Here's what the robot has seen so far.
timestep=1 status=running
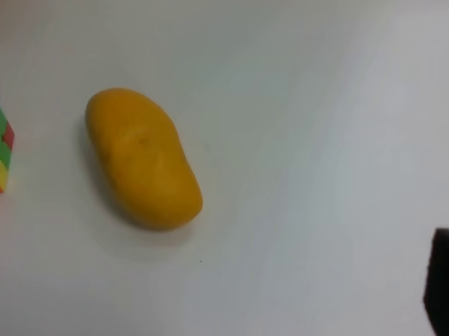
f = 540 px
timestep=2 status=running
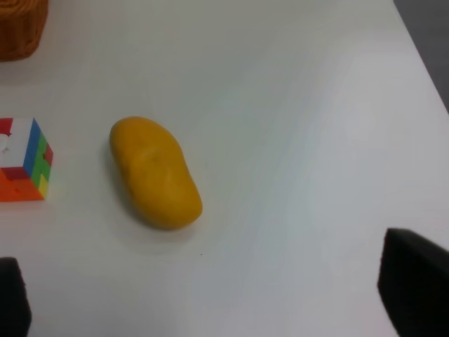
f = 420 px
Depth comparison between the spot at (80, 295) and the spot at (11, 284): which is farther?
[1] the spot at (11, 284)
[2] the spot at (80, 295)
[2] the spot at (80, 295)
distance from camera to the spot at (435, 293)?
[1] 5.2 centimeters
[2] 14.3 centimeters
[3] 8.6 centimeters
[3] 8.6 centimeters
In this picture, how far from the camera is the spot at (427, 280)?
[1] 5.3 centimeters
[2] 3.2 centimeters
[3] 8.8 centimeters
[3] 8.8 centimeters
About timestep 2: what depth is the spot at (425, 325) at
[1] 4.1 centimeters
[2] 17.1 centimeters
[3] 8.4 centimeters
[3] 8.4 centimeters
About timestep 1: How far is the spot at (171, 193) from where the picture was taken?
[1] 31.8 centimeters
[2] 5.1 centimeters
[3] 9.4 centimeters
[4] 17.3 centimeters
[1] 31.8 centimeters
